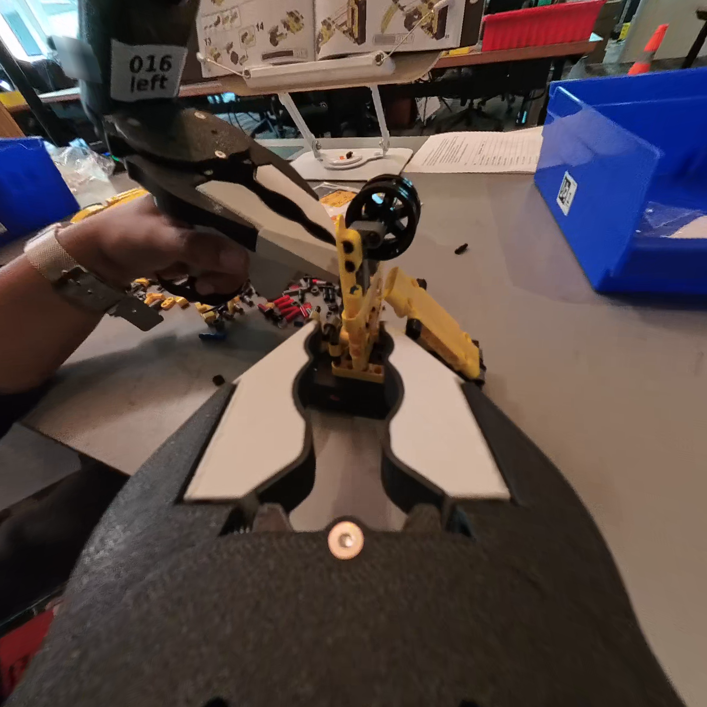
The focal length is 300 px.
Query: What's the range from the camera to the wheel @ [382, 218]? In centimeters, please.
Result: Its depth is about 11.7 cm.
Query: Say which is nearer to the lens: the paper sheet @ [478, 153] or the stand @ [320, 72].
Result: The stand is the nearer one.
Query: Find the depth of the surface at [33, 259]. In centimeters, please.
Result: The surface at [33, 259] sits about 19.7 cm away.
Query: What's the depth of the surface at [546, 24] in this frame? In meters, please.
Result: Depth: 1.160 m.
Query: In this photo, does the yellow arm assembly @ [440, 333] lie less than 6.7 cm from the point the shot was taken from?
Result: no
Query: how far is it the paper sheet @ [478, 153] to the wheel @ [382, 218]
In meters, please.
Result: Around 0.532 m.
